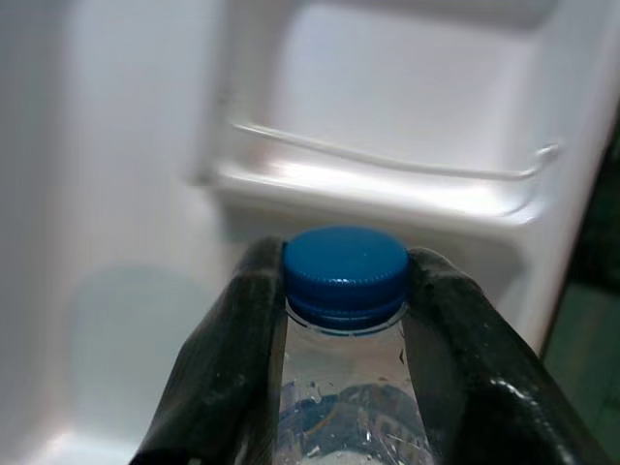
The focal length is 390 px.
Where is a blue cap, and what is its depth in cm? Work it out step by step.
Position in the image: (345, 271)
Endpoints: (285, 278), (407, 278)
Apparent size = 407 − 285 = 122 px
Real size ≈ 2.6 cm
Depth = focal length × real size ÷ apparent size = 390 × 2.6 ÷ 122 = 8.3 cm
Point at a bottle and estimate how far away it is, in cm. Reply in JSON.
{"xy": [341, 331], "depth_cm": 8.1}
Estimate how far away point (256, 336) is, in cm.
6.2
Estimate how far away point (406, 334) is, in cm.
8.6
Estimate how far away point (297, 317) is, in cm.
8.3
